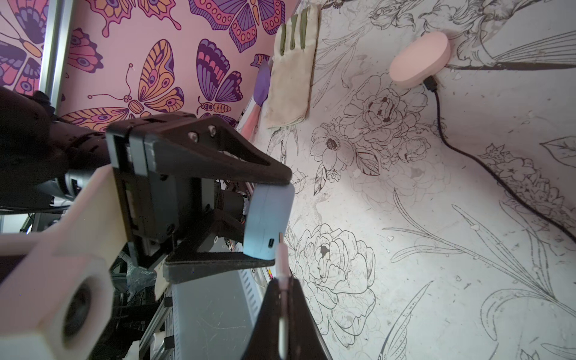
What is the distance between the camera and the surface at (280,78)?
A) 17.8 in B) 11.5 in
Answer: A
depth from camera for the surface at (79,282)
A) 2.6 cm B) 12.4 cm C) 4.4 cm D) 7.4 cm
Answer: D
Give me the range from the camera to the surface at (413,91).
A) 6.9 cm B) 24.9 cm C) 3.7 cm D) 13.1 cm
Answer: B
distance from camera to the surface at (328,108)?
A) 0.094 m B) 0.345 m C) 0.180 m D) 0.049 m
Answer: B
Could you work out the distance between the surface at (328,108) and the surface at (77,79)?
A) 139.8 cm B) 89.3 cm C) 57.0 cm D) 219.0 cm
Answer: C
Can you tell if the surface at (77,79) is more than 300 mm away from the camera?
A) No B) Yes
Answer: B
